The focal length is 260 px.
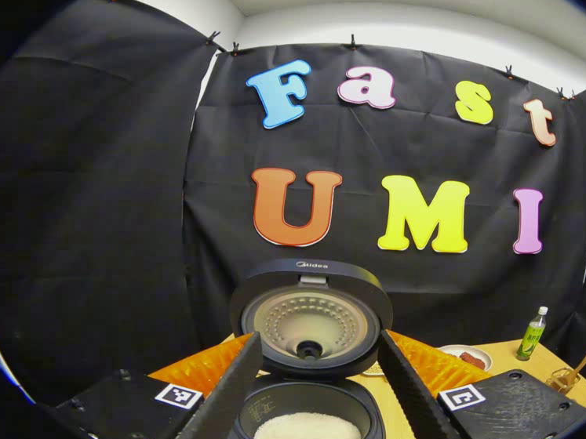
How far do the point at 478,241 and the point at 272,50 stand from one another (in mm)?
1253

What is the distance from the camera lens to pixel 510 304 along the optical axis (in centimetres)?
62.7

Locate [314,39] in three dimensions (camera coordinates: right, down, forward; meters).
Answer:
(0.056, -0.963, 0.885)

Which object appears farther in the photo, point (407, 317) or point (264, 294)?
point (407, 317)

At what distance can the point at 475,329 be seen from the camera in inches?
26.53

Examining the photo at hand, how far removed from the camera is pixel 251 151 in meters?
0.878

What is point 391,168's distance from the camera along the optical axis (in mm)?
787

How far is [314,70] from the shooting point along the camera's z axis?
2.841 feet

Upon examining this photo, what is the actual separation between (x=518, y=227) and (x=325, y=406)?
35.08 inches

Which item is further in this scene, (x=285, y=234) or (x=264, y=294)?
(x=285, y=234)

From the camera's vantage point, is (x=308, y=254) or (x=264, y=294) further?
(x=308, y=254)

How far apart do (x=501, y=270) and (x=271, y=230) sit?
85.3cm

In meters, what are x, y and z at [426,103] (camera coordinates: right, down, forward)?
(0.482, -0.510, 0.752)

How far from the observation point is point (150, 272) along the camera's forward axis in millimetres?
757

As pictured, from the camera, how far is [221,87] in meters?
0.910

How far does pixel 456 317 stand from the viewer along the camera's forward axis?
27.50 inches

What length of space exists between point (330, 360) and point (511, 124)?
107.5cm

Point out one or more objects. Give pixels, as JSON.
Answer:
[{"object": "chopstick holder", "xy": [563, 379]}, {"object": "rice cooker", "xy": [307, 429]}]
